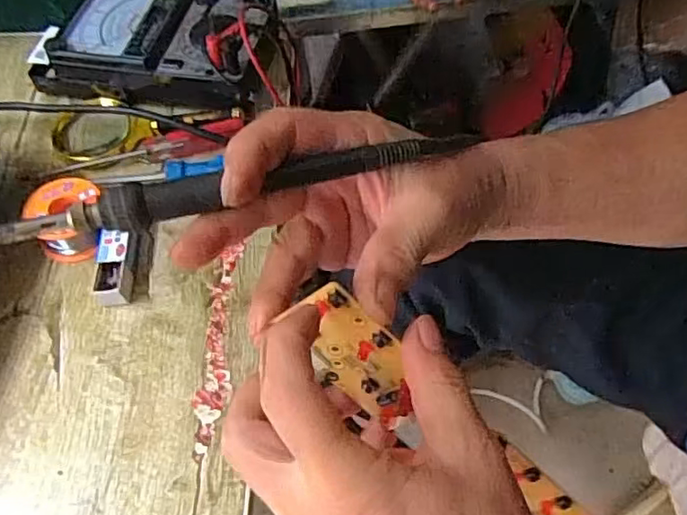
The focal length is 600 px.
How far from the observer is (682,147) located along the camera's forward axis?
0.351 metres

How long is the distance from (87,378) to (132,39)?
0.928 ft

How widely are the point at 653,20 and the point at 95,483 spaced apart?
95.4 cm

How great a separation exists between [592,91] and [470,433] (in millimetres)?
897

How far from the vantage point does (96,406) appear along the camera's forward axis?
14.17 inches

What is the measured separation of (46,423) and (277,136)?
0.784 ft

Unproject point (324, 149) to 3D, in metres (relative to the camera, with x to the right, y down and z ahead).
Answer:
(-0.009, -0.047, 0.271)

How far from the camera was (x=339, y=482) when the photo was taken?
19.9 cm

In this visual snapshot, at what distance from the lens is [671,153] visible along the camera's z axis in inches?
13.81

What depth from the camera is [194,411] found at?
35.7 centimetres

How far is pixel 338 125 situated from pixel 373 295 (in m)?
0.078

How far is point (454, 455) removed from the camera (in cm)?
21.8

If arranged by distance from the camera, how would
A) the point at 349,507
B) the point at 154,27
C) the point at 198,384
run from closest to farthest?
the point at 349,507, the point at 198,384, the point at 154,27

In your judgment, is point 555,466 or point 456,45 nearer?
point 555,466

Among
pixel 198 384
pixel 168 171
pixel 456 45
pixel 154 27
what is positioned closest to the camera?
pixel 198 384

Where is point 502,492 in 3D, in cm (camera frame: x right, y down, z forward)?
(5.8, 8.7, 21.4)

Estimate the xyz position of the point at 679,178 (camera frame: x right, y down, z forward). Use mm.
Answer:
(192, -44, 356)

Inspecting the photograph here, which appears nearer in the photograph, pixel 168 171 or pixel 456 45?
pixel 168 171

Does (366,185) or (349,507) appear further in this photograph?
(366,185)

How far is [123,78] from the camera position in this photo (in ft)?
1.653

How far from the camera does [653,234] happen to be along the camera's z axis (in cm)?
37.0

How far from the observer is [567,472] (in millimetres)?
808

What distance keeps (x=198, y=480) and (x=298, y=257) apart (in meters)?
0.148
